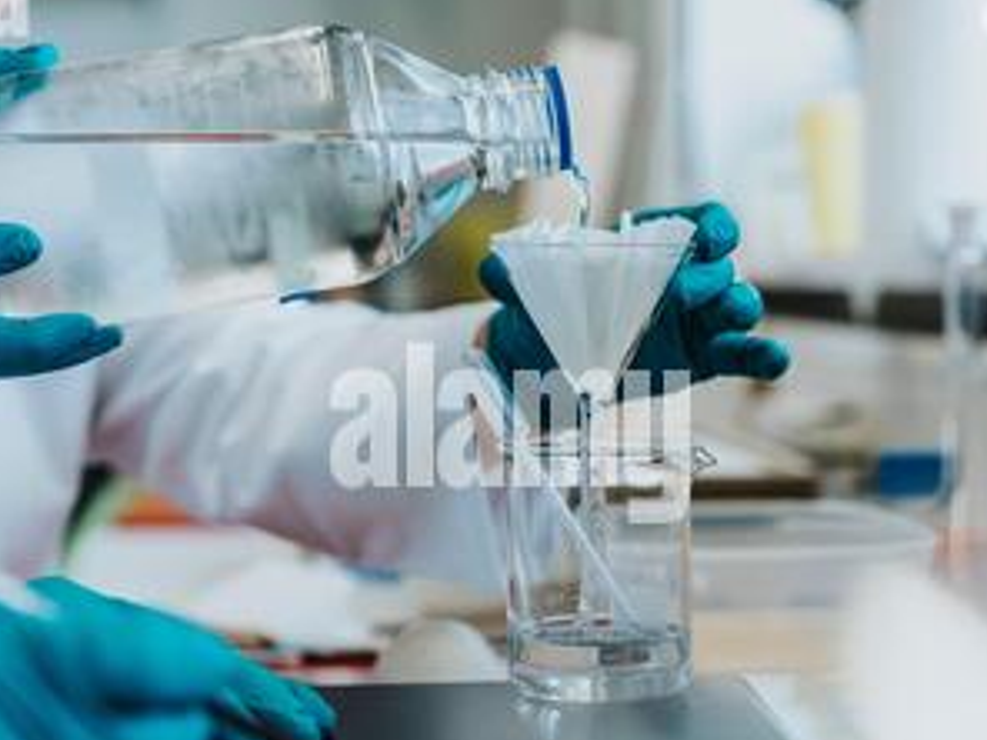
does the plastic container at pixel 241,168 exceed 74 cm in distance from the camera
yes
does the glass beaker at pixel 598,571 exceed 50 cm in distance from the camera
yes
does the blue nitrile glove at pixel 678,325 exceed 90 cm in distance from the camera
yes
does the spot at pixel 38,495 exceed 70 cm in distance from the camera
yes
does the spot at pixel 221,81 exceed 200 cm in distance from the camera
no
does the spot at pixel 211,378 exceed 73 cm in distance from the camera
yes
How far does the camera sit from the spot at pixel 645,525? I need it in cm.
111.0
